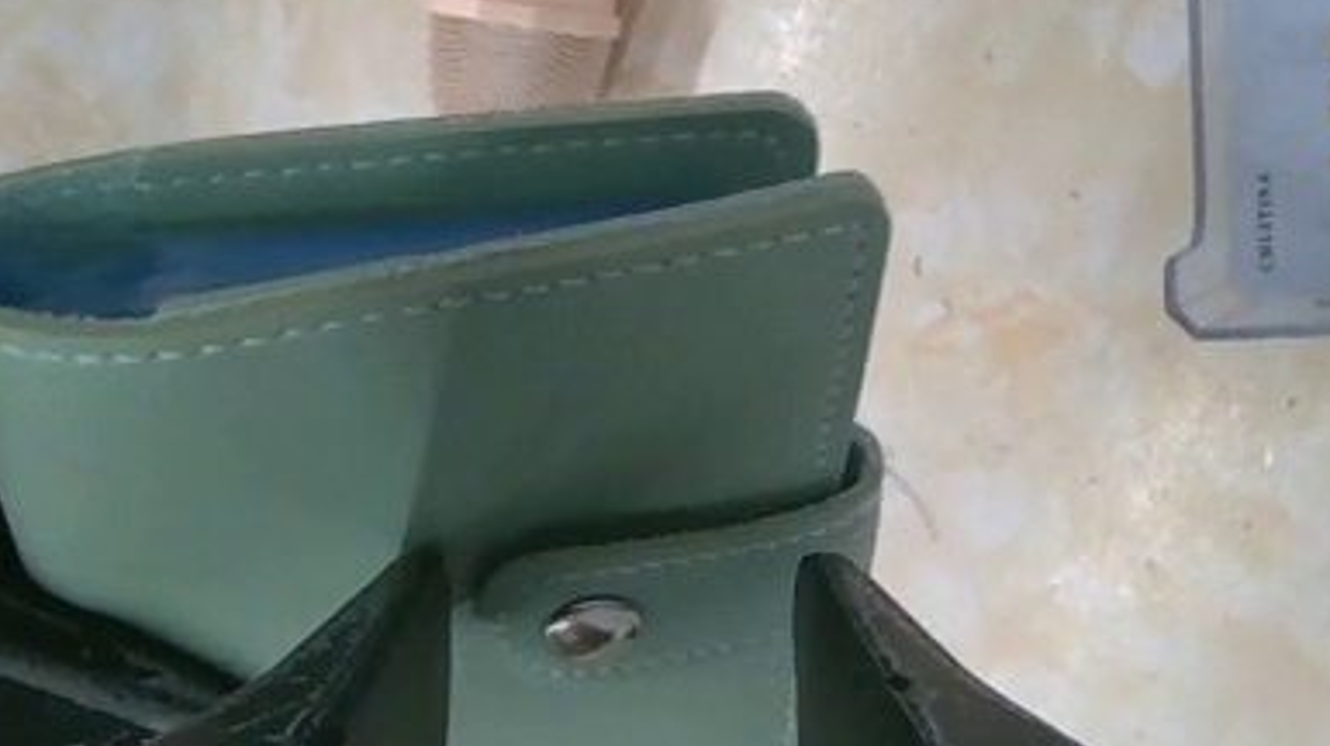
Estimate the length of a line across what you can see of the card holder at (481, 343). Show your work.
Actual span ≈ 8.0 cm
Edge pixels: (15, 535), (879, 460)
Span in pixels = √((879 - 15)² + (535 - 460)²) = 867 px
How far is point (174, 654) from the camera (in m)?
0.148
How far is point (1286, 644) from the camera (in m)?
0.318
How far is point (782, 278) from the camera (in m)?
0.123
